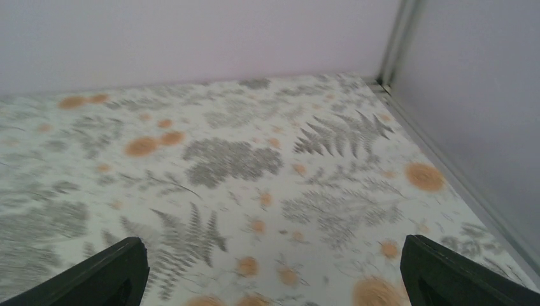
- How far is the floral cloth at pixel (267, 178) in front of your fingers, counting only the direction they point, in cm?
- The floral cloth at pixel (267, 178): 21.3 cm.
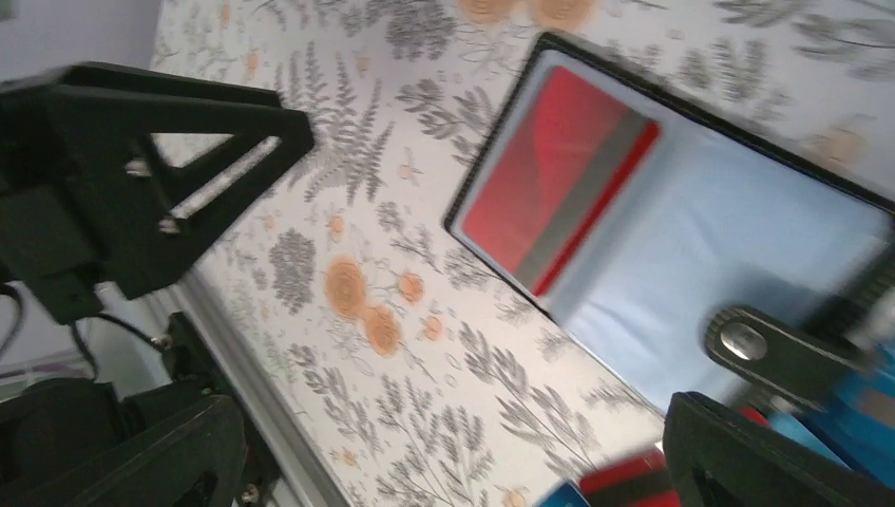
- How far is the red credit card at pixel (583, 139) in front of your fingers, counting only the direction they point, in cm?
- The red credit card at pixel (583, 139): 11.6 cm.
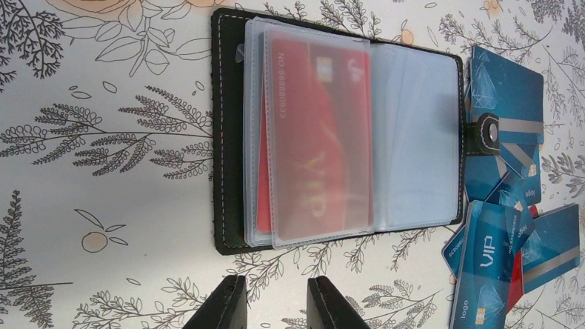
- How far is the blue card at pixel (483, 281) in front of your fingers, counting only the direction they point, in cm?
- The blue card at pixel (483, 281): 9.3 cm.
